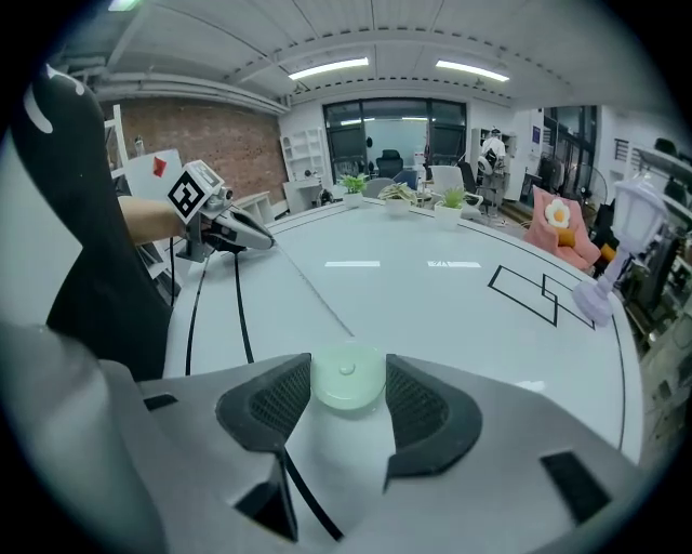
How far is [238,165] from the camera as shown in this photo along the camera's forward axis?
2.305m

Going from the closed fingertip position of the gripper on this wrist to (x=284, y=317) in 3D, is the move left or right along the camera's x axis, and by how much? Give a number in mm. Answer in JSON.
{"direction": "left", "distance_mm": 63}

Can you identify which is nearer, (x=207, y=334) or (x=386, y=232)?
(x=207, y=334)

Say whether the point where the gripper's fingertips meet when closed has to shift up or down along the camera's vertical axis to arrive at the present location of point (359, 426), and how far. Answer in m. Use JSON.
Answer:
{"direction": "down", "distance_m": 0.047}

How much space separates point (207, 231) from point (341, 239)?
240 mm

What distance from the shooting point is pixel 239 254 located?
0.316 meters

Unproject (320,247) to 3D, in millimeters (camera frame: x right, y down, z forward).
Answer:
(-50, -52, 293)

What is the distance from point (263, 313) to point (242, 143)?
383.8 centimetres

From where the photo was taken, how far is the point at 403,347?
12.9 centimetres

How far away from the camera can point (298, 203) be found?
12.410ft

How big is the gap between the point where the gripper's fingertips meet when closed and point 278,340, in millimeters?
74

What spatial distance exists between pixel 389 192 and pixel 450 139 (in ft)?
15.977

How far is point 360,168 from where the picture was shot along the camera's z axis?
3.872m

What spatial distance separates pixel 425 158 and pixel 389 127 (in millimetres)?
1250

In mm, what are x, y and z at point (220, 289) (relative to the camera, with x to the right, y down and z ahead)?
(-205, 22, 220)

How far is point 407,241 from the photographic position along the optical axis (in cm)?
27.6

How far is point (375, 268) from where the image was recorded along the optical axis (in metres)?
0.223

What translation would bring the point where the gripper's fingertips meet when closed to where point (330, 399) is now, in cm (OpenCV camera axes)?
(-0.4, 2.3, -2.2)

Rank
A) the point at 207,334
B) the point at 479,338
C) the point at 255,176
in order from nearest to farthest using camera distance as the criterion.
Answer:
the point at 479,338, the point at 207,334, the point at 255,176

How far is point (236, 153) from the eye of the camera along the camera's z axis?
2.187 meters

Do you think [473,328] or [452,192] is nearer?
[473,328]

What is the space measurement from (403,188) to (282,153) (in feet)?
15.469

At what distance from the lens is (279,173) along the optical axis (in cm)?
354.0

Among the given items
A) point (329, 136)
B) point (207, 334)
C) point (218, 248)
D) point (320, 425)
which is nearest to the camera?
point (320, 425)

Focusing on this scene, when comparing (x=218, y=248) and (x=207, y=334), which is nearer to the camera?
(x=207, y=334)

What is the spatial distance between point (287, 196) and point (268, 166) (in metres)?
0.844

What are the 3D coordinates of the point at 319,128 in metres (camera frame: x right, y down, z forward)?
(-0.682, -3.517, 3.063)
